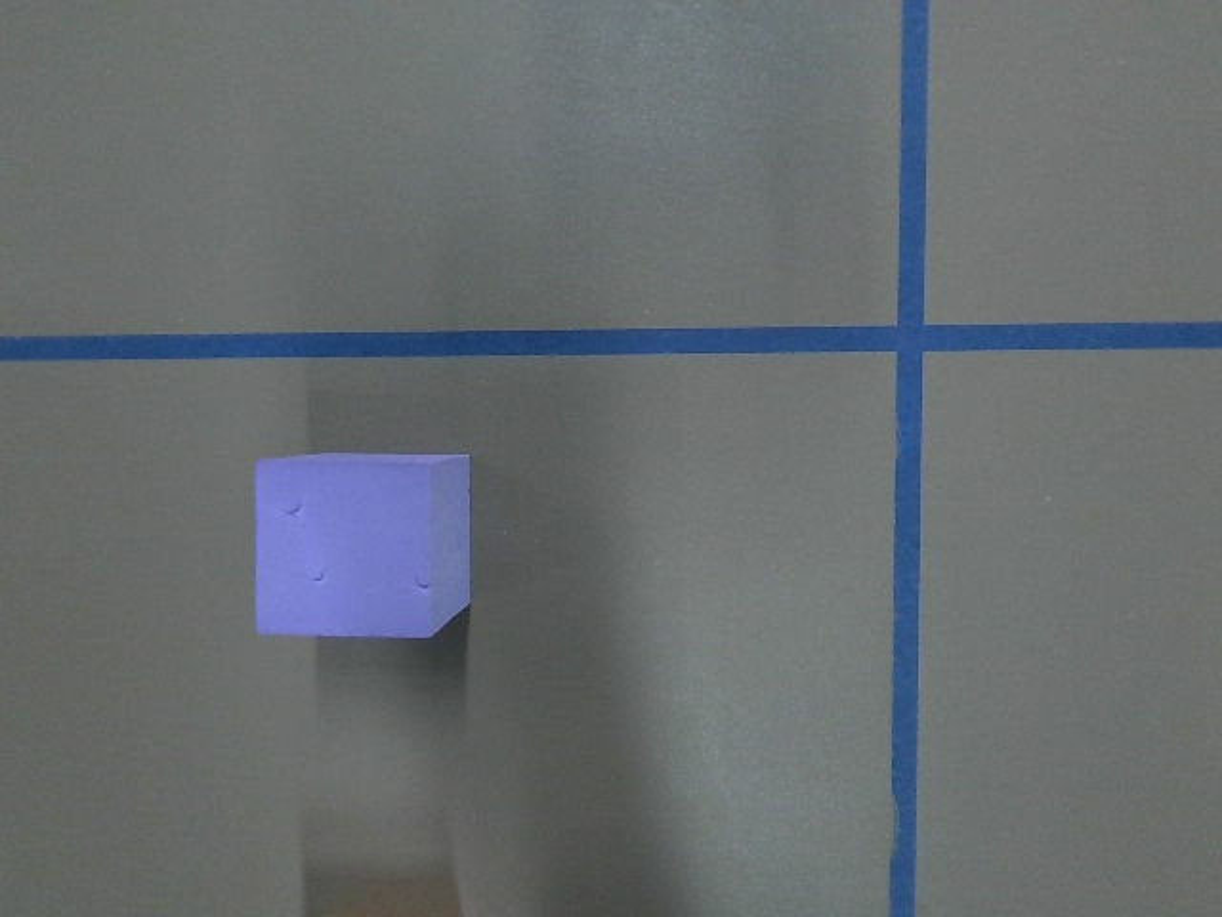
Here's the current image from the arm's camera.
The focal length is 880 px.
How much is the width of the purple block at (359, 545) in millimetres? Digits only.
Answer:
79
